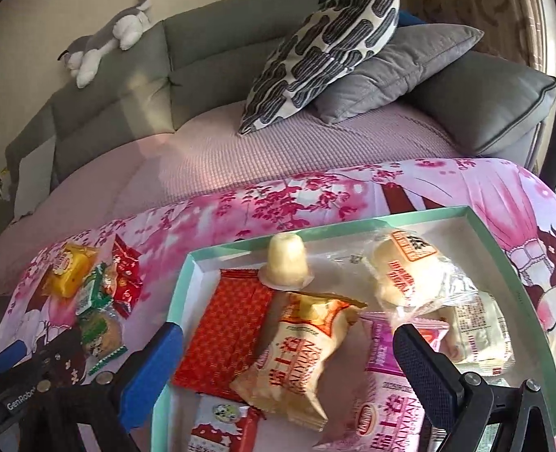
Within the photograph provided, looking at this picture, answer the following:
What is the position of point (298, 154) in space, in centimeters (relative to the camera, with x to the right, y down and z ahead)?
(3.2, -11.4, 39.3)

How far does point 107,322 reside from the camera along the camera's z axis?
0.209 m

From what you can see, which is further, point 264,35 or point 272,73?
point 264,35

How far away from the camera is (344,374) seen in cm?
14.9

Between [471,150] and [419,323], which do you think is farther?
[471,150]

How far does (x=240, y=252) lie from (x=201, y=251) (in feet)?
0.126

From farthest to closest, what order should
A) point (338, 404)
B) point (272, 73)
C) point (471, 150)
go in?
point (272, 73) > point (471, 150) > point (338, 404)

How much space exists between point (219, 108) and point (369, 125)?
0.546 meters

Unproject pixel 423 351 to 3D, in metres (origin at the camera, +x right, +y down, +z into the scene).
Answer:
(0.053, 0.045, 0.072)

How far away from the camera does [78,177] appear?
0.762m

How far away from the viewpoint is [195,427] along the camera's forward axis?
119mm

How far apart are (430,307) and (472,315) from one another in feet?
0.141

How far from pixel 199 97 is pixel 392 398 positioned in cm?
96.2

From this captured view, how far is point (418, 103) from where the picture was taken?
0.430m

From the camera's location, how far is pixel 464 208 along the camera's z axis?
202mm

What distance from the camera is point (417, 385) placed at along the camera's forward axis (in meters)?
0.069

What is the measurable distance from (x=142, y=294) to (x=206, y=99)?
0.773 m

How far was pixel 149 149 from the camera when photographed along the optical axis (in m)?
0.763

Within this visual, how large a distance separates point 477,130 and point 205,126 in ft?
1.960

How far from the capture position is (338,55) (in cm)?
34.7

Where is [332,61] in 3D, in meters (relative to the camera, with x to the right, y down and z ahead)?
(0.088, -0.278, 0.351)

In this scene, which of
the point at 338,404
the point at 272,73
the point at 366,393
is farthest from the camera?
the point at 272,73

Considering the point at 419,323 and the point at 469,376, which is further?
the point at 419,323
